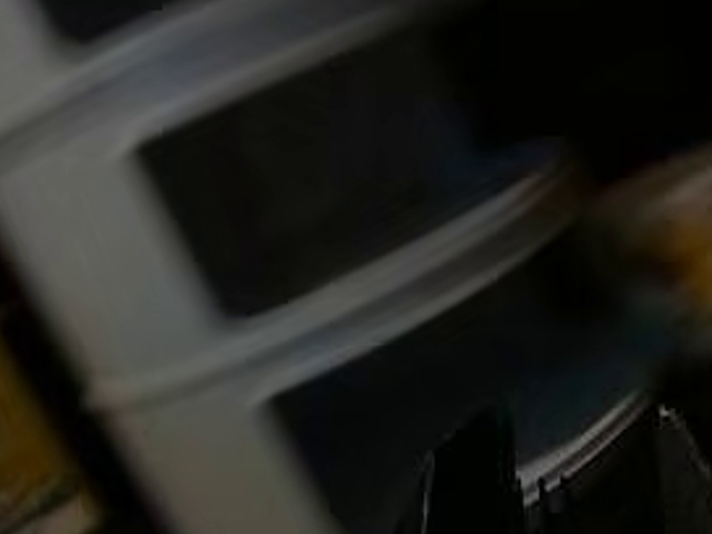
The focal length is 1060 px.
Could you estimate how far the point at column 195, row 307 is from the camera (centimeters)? Somewhere near 38.4 centimeters.
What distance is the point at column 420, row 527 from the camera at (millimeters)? 84 millimeters or so.
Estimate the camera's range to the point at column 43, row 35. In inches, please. I'd say 14.5 inches.
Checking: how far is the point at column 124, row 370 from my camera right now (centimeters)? Close to 41.5 centimeters.
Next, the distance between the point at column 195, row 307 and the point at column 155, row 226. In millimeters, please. About 31 millimeters, straight-line.
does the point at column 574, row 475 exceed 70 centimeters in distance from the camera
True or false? False
